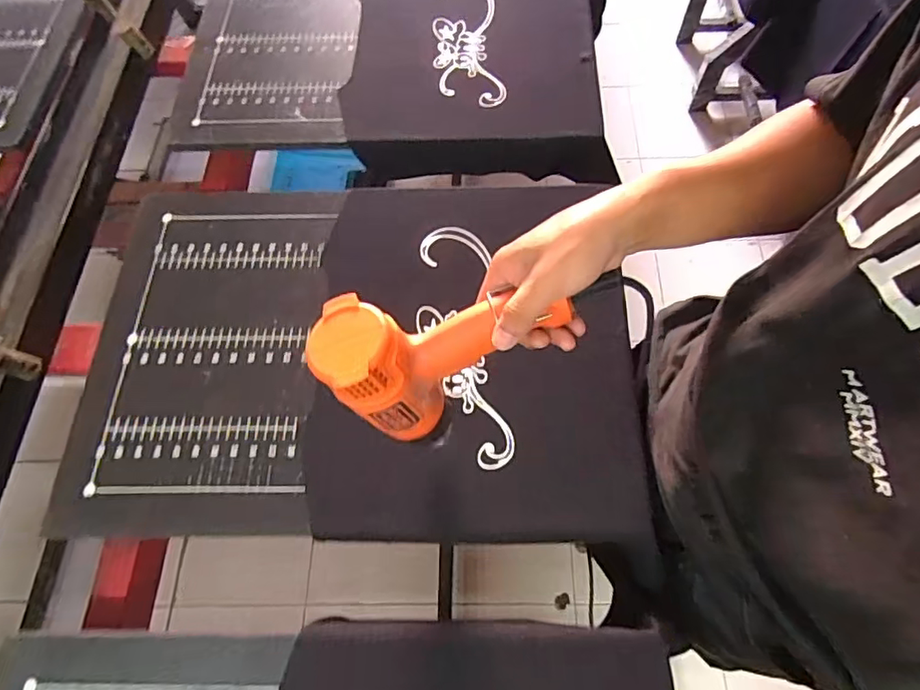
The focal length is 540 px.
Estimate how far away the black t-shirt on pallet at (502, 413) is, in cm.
60.1
